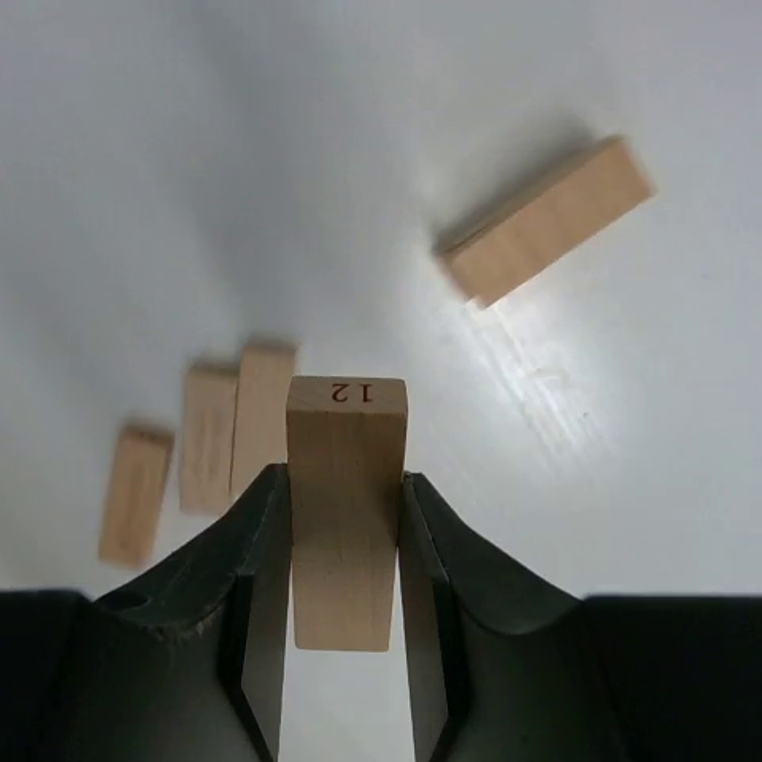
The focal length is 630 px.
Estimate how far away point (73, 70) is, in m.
0.26
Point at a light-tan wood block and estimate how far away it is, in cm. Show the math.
Location: (143, 451)
Edge pixels: (108, 491), (161, 502)
Size in the image = √((161 − 108)² + (502 − 491)²) = 54 px
Actual size ≈ 2.6 cm
Depth = focal length × actual size ÷ size in the image = 630 × 2.6 ÷ 54 = 30.3 cm
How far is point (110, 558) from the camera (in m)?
0.33
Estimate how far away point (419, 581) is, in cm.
8.3
